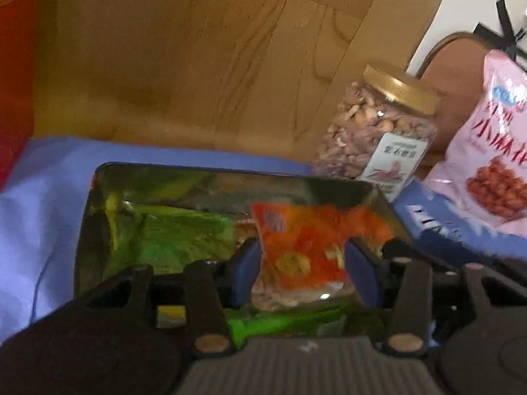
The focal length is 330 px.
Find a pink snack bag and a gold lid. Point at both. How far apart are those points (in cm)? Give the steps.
Pink snack bag: at (524, 139), depth ≈ 37.5 cm
Gold lid: at (399, 86), depth ≈ 30.7 cm
Offset in the image plane ≈ 20.8 cm
Depth offset = 37.5 - 30.7 = 6.8 cm
Distance = √(offset in the image plane² + depth offset²) = √(20.8² + 6.8²) = 21.9 cm
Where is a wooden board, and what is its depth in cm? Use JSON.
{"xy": [213, 7], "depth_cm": 27.8}
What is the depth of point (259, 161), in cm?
38.6
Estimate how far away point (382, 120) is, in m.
0.314
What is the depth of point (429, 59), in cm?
37.9
